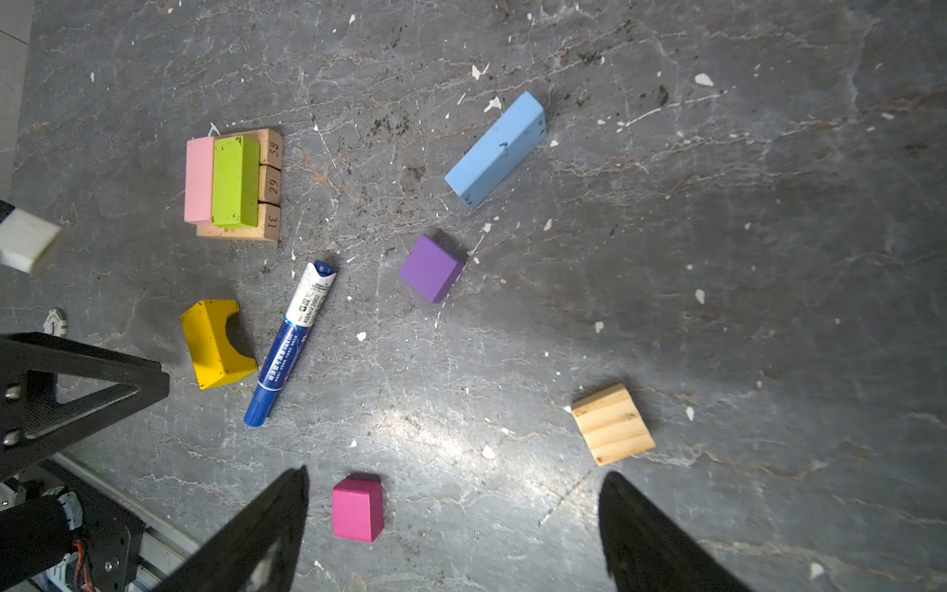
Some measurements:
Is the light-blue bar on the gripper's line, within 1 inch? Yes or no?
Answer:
No.
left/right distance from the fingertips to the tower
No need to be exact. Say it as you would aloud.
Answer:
Six inches to the left.
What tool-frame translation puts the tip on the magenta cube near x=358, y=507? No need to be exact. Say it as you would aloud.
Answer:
Two inches to the left, five inches down, three inches forward.
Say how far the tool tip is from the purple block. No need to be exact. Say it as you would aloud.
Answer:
Five inches.
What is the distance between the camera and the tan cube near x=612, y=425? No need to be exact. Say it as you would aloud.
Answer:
Seven inches.
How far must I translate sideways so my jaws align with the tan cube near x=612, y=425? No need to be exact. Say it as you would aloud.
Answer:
Three inches to the right.
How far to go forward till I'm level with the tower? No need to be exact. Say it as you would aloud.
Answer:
Seven inches.
